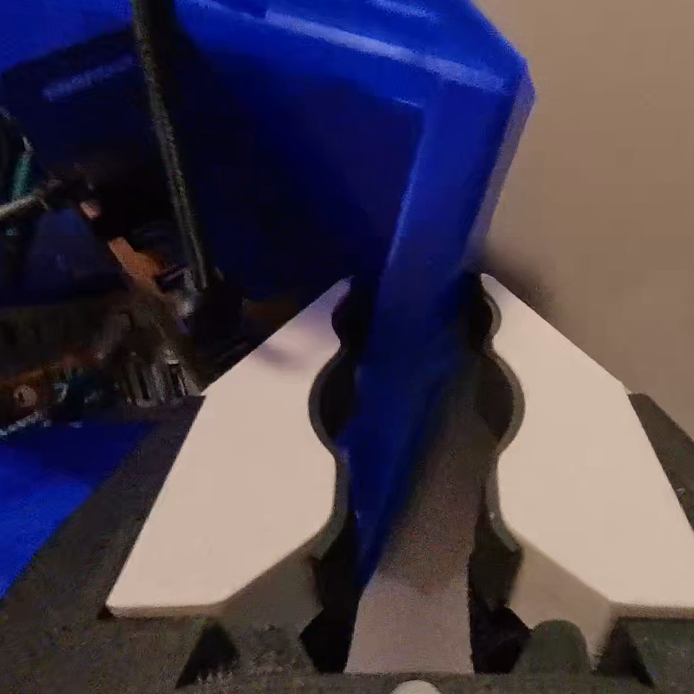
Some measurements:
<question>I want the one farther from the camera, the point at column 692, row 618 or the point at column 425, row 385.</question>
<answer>The point at column 425, row 385</answer>
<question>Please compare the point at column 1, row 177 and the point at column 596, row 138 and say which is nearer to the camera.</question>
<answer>The point at column 596, row 138</answer>
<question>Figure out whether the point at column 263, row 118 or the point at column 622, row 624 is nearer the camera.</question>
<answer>The point at column 622, row 624</answer>
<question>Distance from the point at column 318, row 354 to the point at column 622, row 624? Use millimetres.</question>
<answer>67 mm</answer>
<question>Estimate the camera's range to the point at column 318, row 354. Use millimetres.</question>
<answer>107 mm</answer>
